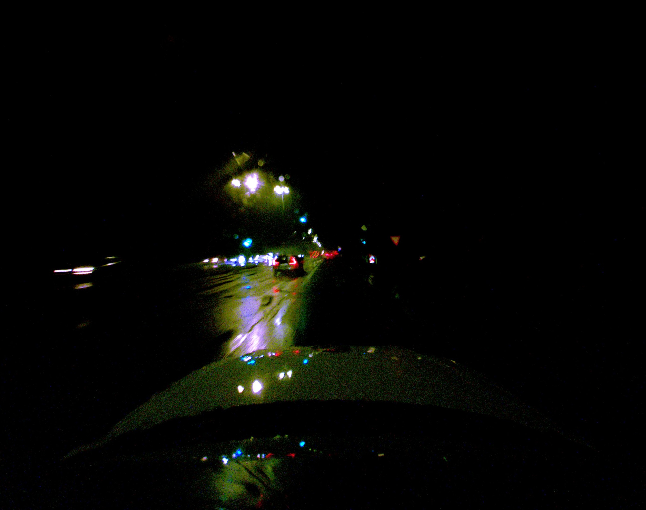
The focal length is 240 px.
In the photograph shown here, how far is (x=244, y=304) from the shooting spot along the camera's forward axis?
6.99m

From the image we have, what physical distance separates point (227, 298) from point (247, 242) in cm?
1935

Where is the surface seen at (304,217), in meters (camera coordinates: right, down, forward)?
(-2.48, -3.84, 26.29)

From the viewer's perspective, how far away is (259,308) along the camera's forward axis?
6.67m

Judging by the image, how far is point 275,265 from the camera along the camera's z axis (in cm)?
1575

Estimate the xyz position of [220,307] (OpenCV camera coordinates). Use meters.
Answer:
(-2.92, 1.47, 6.60)

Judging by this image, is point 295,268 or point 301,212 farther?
point 301,212

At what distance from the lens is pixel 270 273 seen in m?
15.5

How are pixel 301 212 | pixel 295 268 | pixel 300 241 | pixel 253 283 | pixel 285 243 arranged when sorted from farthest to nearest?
pixel 285 243, pixel 301 212, pixel 295 268, pixel 253 283, pixel 300 241

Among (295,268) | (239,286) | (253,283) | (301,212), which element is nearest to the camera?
(239,286)

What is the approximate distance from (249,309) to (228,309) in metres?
0.60

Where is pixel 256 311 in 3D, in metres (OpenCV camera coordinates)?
(-1.82, 1.46, 6.17)

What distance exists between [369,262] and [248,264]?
43.3 feet

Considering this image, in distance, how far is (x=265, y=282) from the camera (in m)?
11.9

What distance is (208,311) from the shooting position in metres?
6.21

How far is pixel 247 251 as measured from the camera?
26.5 m

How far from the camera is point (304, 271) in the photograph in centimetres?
1771

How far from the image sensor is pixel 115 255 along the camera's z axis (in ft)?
123

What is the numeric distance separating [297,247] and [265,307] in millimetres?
2930

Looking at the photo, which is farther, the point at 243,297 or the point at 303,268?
the point at 303,268

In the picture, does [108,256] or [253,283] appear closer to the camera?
[253,283]

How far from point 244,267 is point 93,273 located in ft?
34.0

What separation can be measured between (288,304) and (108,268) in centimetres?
1627
